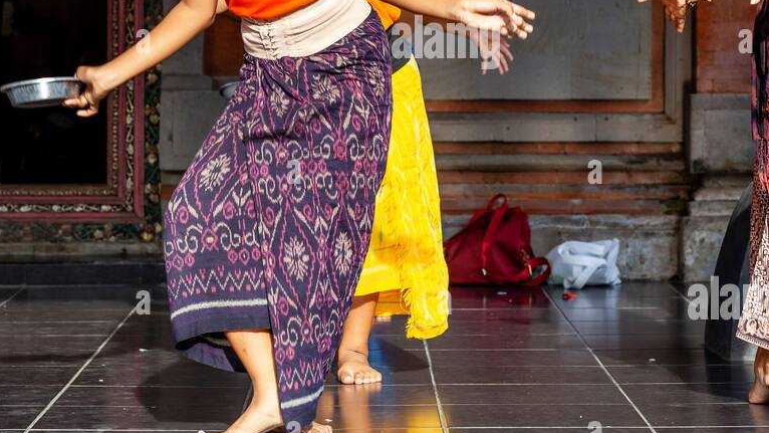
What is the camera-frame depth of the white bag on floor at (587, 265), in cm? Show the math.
Opposite edges: (546, 256), (619, 253)
True span across the line of sight ≈ 34.0 cm
Span in pixels = √((619 - 546)² + (256 - 253)²) = 73 px
Focal length ≈ 1590 px
Depth = focal length · true span / span in pixels = 1590 · 34.0 / 73 = 740.5 cm
